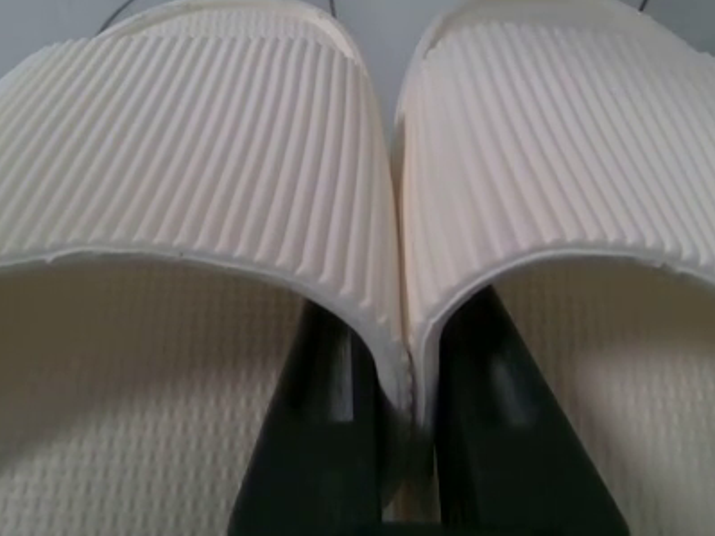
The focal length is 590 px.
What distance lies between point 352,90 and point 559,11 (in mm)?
80

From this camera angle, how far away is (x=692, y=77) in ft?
0.45

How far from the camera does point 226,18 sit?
170mm

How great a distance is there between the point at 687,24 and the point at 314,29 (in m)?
0.19

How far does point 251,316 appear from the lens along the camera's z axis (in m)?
0.12

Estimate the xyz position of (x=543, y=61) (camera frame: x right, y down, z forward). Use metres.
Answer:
(0.044, -0.048, 0.137)

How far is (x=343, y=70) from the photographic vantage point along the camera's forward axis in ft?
0.46

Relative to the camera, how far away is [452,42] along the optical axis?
15.4cm

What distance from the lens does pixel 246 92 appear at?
0.12 metres

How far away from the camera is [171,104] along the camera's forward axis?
0.388ft

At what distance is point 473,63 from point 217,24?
2.98 inches

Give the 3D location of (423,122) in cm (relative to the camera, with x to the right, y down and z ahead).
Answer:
(1.5, -3.3, 13.2)

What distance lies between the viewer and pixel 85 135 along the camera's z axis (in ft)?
0.36

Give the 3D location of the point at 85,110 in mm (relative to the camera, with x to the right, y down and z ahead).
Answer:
(-55, -32, 118)

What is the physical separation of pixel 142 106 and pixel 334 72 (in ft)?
0.15

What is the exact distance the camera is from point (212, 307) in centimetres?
12.6
